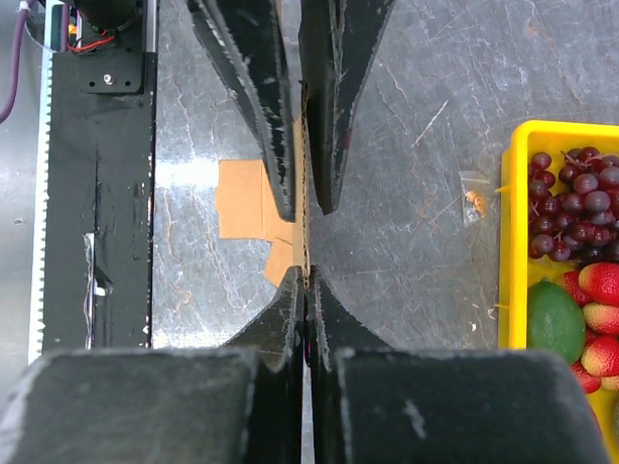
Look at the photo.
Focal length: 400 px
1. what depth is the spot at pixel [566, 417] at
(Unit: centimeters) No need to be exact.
Looks like 3 centimeters.
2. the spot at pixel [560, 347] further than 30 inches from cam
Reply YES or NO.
NO
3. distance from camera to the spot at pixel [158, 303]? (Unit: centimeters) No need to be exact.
About 43 centimeters from the camera.
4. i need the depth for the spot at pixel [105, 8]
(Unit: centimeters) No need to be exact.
Around 40 centimeters.
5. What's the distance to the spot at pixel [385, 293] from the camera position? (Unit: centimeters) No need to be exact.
That's 43 centimeters.
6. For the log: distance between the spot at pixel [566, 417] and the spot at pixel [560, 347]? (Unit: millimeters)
Just about 406 millimeters.
